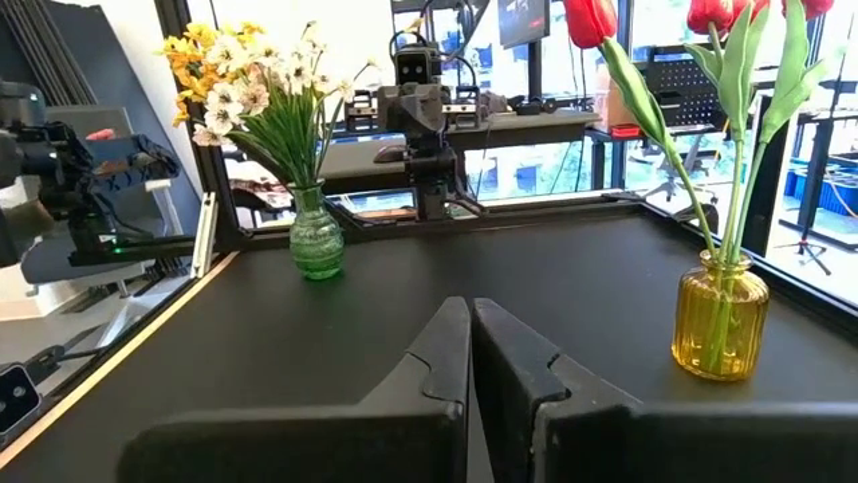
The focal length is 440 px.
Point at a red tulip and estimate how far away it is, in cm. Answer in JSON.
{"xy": [594, 22], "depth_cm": 28.9}
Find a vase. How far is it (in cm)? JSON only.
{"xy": [721, 303], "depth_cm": 32.9}
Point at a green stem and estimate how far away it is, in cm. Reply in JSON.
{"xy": [760, 148], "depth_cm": 33.0}
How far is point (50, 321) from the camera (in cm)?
246.1
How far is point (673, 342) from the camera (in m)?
0.380
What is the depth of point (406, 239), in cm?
74.4
